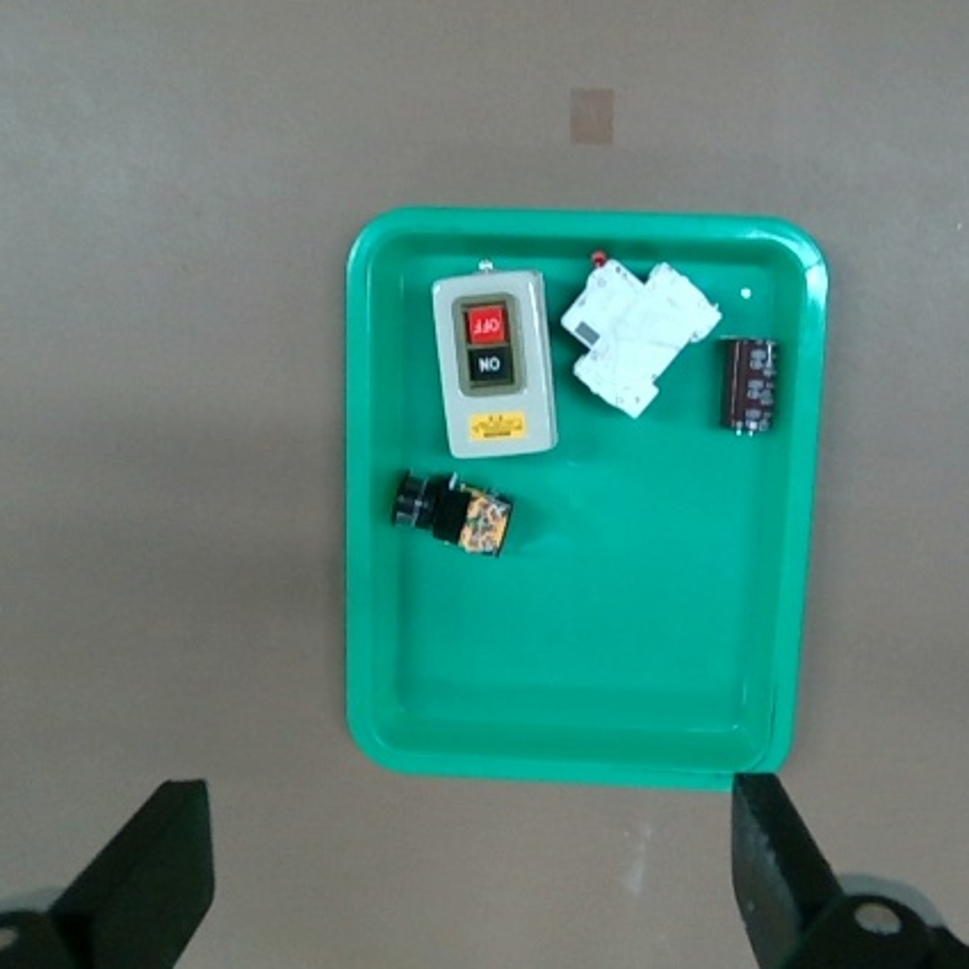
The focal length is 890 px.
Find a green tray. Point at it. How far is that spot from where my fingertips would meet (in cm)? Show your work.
Where the fingertips would meet: pixel (476, 793), depth: about 16.4 cm
Green tray: pixel (623, 648), depth: about 53.2 cm
Forward = object depth - fingertip depth = 53.2 - 16.4 = 36.8 cm
Right of the fingertips: about 6.6 cm
Down from the fingertips: about 5.2 cm
Distance = sqrt(forward^2 + right^2 + down^2) = sqrt(36.8^2 + 6.6^2 + 5.2^2) = 37.7 cm
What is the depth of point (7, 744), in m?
0.565
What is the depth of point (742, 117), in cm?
48.2
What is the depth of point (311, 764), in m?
0.554
